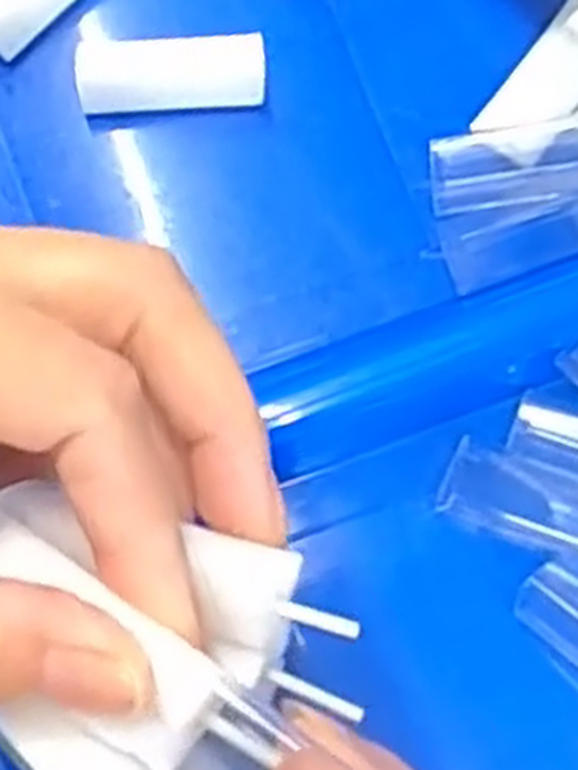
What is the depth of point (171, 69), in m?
0.281
